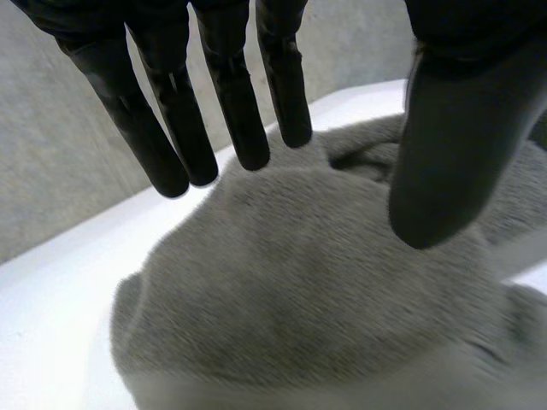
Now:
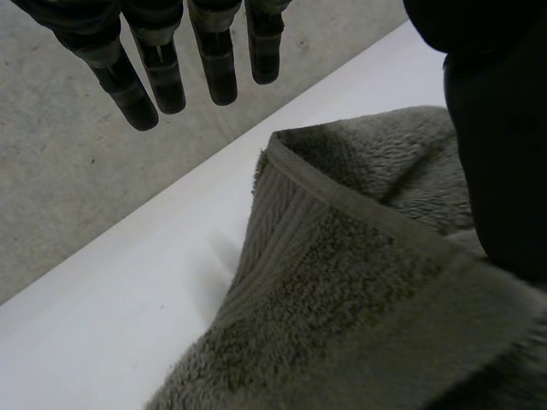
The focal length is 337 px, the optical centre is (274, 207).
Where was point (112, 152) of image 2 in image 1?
[10, 196]
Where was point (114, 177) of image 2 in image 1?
[10, 217]
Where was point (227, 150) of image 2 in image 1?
[122, 202]
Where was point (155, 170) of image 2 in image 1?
[52, 214]
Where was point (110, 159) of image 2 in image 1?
[8, 201]
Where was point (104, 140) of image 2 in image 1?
[4, 185]
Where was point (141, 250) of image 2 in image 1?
[20, 286]
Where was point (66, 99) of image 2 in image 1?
out of view
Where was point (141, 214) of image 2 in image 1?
[31, 253]
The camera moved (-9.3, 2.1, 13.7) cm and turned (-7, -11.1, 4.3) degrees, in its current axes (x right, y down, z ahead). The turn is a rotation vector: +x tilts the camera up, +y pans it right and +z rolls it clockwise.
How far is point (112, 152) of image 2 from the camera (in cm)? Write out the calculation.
Match in image 1: (10, 196)
Lens distortion: small
Without the rotation = (10, 196) rotated by (7, 11.1, -4.3) degrees = (99, 174)
Shift in y = 174 - 152 = 22 px
Pixels from centre = 174 - 207 = -33 px
Depth = (focal length * move down - pixels from centre * move ahead) / shift = (337 * 2.1 - (-33) * 13.7) / 22 = (707.7 - (-452.1)) / 22 = 1159.8 / 22 = 52.7 cm
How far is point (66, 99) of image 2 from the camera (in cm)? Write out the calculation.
Match in image 1: out of view, so can't triangulate
Depth ≈ 48.3 cm
